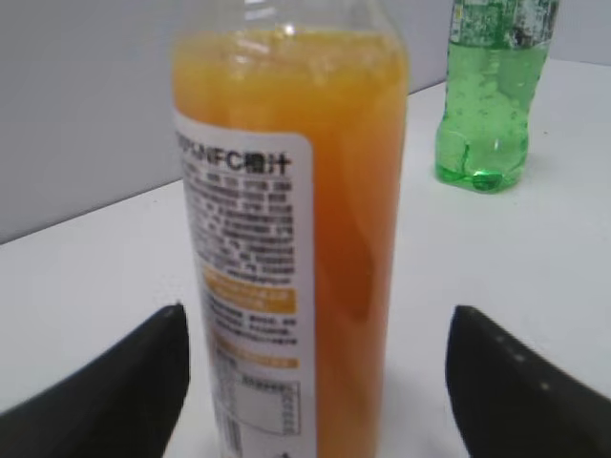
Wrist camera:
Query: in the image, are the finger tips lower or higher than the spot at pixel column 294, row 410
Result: higher
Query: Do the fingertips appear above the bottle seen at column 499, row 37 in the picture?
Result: no
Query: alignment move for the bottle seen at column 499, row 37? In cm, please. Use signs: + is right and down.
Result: +11.7, -7.4
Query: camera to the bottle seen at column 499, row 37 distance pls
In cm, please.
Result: 29.7
